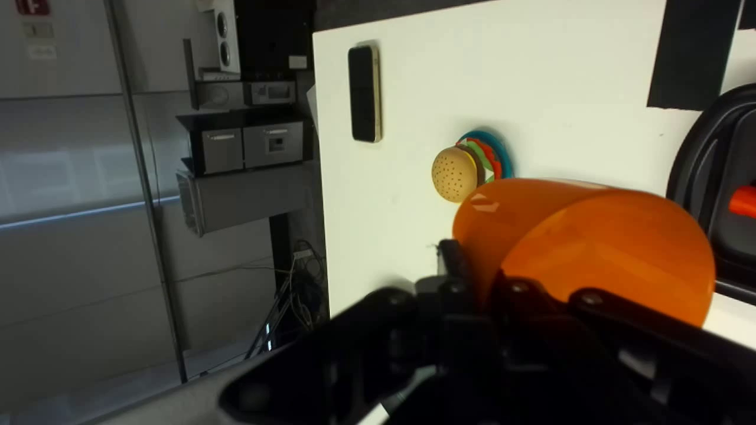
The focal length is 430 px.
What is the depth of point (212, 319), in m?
3.027
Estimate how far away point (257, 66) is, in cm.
216.0
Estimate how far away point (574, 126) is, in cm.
42.5
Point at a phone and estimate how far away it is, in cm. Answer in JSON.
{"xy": [363, 55], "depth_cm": 65.9}
